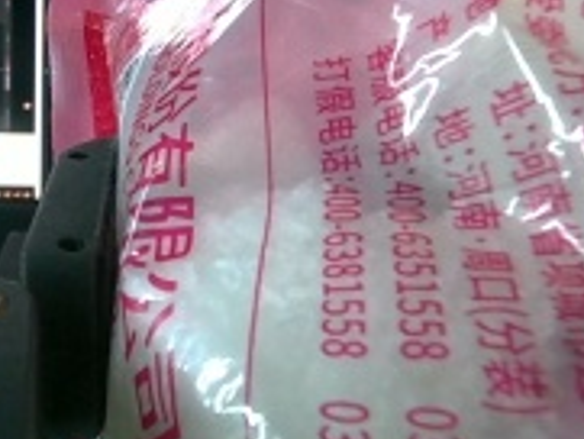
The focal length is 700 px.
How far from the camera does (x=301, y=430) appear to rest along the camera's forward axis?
2.74 inches

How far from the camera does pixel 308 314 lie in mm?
77

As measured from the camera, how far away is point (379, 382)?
7.2 centimetres

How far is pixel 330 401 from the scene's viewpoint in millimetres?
71

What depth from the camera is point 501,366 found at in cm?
7.4

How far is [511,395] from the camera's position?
0.237ft

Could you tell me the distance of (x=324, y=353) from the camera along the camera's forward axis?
7.4cm

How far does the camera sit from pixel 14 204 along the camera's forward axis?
1.75 meters

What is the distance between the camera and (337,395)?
0.07 metres
